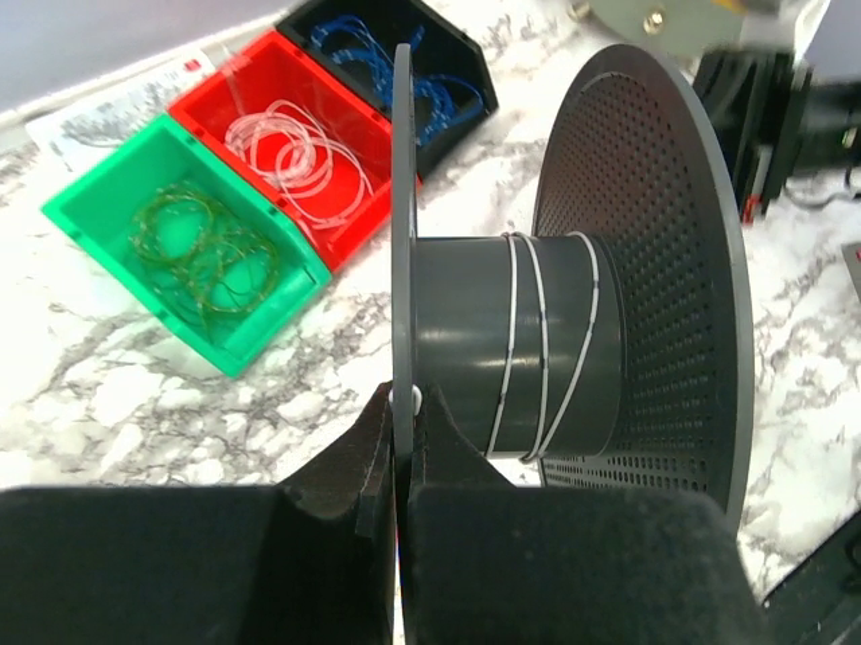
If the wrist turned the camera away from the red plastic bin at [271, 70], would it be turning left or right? Right
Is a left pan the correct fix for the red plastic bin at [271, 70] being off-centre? Yes
